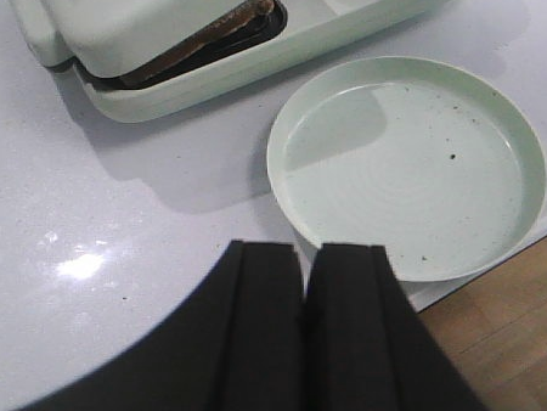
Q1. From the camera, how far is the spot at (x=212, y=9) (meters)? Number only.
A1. 0.360

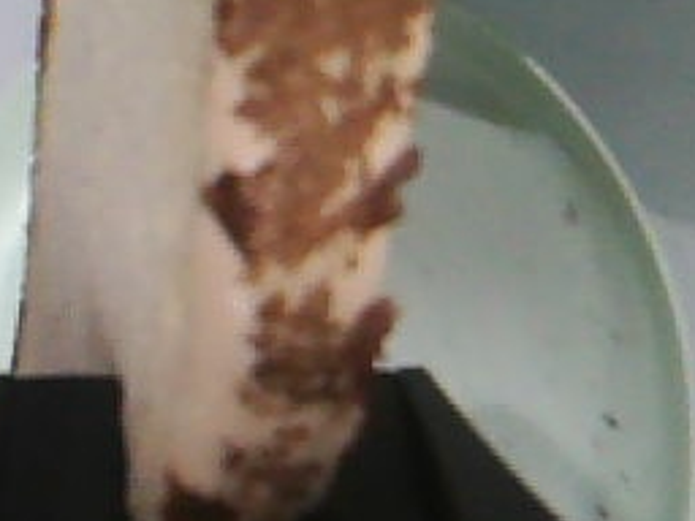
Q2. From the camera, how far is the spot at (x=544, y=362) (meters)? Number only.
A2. 0.271

